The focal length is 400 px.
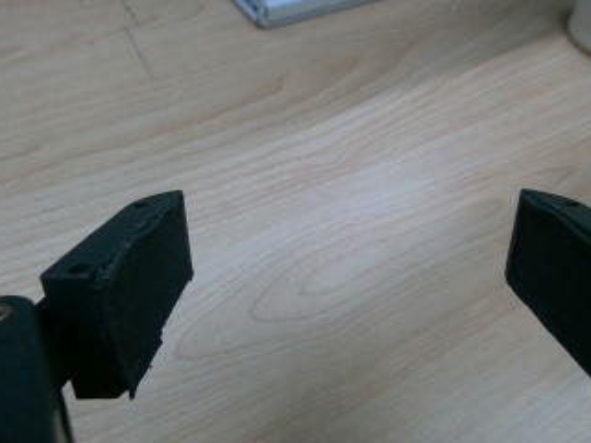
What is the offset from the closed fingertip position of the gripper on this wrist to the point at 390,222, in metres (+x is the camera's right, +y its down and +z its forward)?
(0.025, -0.002, 0.067)

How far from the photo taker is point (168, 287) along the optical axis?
0.304 feet

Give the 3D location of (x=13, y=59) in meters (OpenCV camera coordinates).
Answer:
(-0.164, -0.095, 0.245)

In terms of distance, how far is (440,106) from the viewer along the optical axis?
0.223m

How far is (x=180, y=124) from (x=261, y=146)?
46 mm

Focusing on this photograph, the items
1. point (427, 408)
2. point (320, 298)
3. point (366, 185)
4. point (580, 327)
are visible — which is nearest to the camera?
point (580, 327)

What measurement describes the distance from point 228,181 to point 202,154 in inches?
0.90

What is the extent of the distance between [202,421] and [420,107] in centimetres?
18.7

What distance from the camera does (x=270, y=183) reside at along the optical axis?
19.1 centimetres

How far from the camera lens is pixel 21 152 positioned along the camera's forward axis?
0.664 feet

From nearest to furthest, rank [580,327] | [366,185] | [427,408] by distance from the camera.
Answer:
[580,327], [427,408], [366,185]

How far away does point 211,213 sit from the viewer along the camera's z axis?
18.2 cm

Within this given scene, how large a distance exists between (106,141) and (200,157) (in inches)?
1.93

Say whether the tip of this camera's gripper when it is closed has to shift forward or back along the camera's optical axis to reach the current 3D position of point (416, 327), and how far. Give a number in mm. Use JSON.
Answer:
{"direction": "forward", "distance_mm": 39}

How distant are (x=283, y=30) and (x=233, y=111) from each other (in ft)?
0.280

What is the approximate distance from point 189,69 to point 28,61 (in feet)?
0.306

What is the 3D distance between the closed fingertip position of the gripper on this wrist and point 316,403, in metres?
0.065

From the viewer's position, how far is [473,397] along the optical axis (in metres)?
0.134

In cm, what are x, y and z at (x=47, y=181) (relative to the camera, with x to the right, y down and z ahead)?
(-11.4, -1.8, 19.2)

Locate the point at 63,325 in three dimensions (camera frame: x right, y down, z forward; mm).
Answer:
(-39, 18, 70)

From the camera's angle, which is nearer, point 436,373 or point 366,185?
point 436,373

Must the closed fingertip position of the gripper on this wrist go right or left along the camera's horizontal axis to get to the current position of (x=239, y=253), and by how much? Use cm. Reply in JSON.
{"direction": "left", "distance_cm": 4.1}

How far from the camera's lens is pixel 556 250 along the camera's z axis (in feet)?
0.270

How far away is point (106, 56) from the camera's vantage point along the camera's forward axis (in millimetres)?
248

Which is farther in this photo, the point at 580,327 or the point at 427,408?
the point at 427,408

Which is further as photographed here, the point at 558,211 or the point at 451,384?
the point at 451,384

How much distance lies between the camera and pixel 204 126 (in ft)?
0.700
